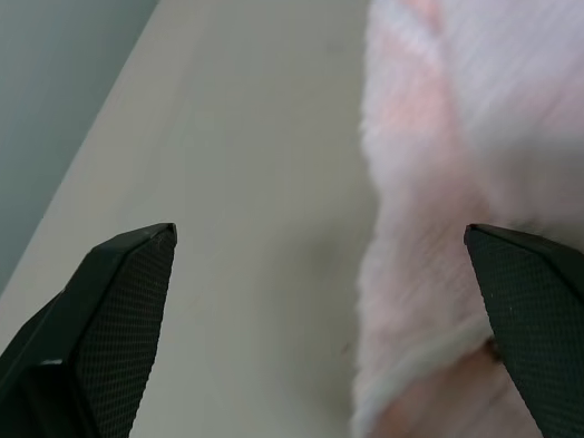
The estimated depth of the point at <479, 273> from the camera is 3.7 inches.
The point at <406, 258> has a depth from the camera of 4.6 inches.
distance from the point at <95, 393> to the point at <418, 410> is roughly 2.7 inches
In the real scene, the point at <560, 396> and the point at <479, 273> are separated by 1.1 inches, point to point.
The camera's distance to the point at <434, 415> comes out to 3.9 inches.
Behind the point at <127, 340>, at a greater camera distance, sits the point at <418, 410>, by 1.1 inches.
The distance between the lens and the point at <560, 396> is 2.8 inches.
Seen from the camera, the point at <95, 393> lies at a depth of 2.5 inches.
